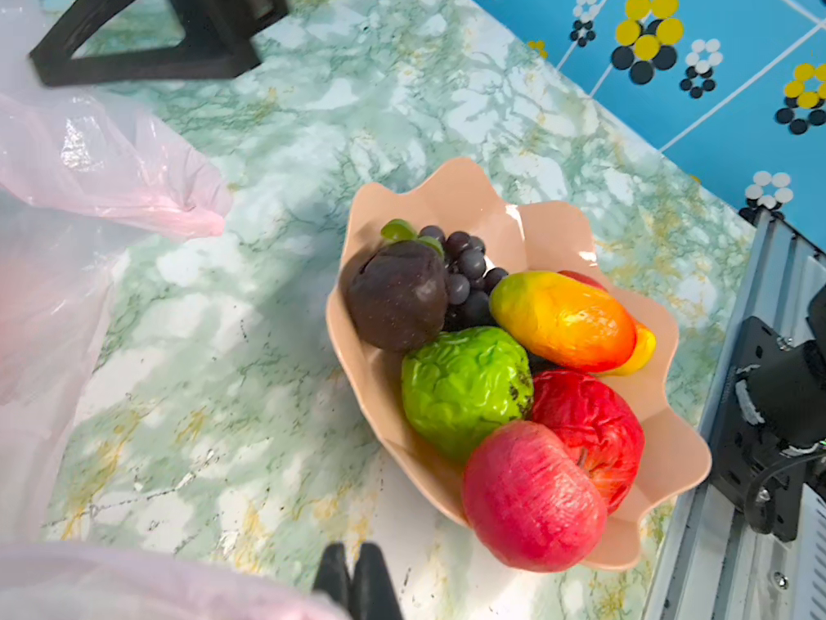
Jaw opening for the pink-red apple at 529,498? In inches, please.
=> 2.0 in
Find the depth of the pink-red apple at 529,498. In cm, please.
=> 23.0 cm
